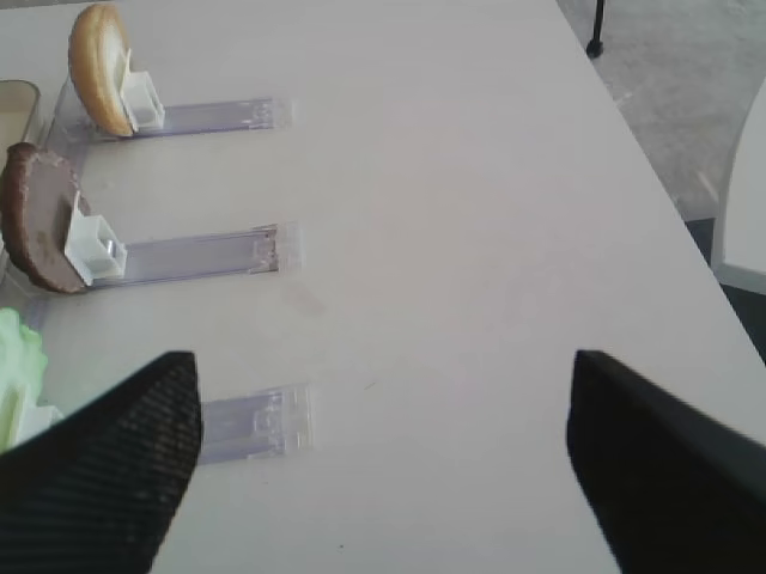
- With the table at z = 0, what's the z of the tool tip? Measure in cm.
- 20.9 centimeters.
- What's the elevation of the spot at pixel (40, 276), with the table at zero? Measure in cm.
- 5.2 centimeters.
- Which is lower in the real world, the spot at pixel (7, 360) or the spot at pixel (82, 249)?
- The spot at pixel (82, 249).
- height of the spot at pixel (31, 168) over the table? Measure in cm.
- 8.8 centimeters.
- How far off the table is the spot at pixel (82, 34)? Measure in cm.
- 8.7 centimeters.
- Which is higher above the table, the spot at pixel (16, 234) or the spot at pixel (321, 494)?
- The spot at pixel (16, 234).
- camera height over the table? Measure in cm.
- 32.2 centimeters.
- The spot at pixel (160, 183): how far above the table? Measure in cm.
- 0.0 centimeters.
